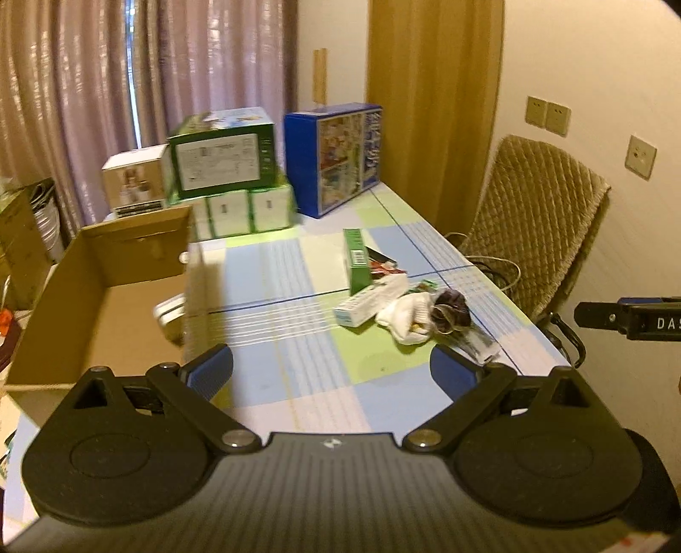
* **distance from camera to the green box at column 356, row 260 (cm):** 47.6
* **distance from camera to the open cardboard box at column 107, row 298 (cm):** 46.1
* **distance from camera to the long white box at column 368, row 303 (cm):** 43.7
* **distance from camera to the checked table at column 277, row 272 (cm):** 54.4
